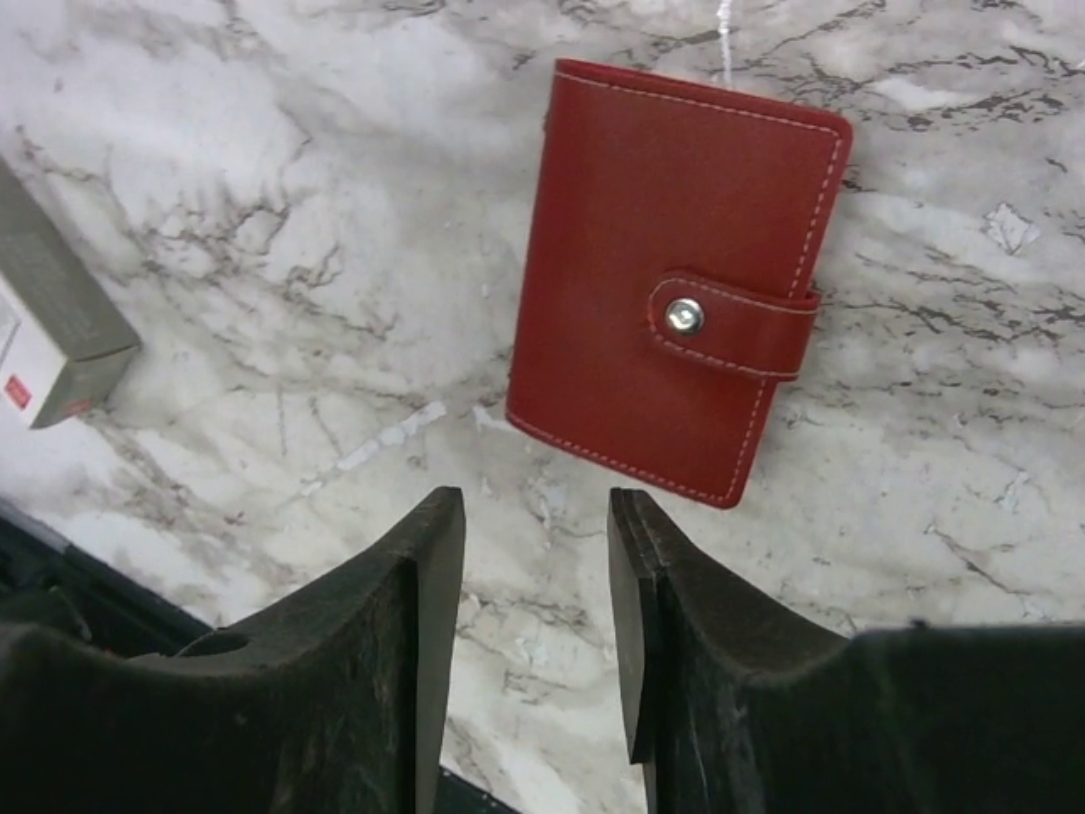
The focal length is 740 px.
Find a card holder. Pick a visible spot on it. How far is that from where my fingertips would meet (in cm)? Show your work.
Where the fingertips would meet: at (537, 502), depth ≈ 14.9 cm
Card holder: at (694, 170), depth ≈ 17.4 cm
Forward = object depth - fingertip depth = 17.4 - 14.9 = 2.5 cm
Right of the fingertips ≈ 3.6 cm
Down from the fingertips ≈ -7.5 cm
Distance = √(forward² + right² + down²) = √(2.5² + 3.6² + (-7.5)²) = 8.7 cm
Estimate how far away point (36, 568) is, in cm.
41.1
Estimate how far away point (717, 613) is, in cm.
8.4
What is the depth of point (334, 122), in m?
0.235
